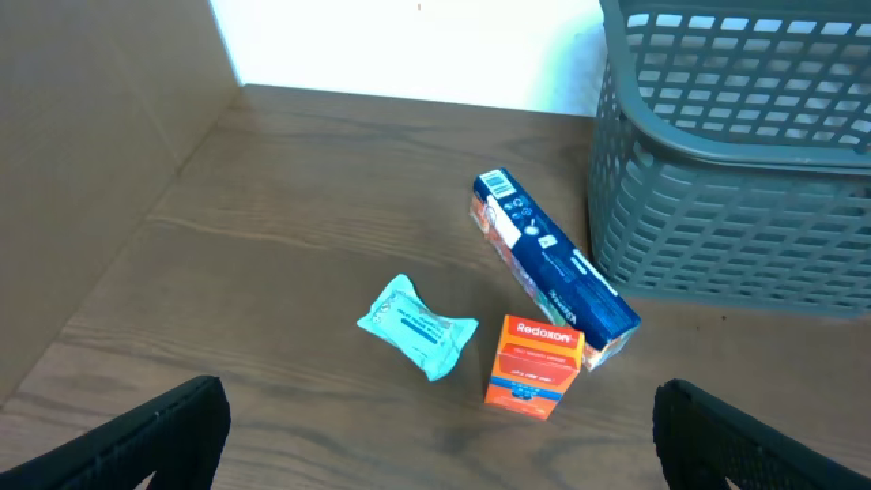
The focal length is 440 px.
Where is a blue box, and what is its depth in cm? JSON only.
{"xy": [579, 301], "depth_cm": 47.2}
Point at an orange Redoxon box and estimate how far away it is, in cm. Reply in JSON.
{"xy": [539, 354], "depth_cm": 36.3}
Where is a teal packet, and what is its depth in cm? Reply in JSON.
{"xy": [430, 335], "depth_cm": 48.7}
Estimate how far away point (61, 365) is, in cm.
51.5
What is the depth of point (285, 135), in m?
0.752
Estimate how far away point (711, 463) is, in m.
0.077
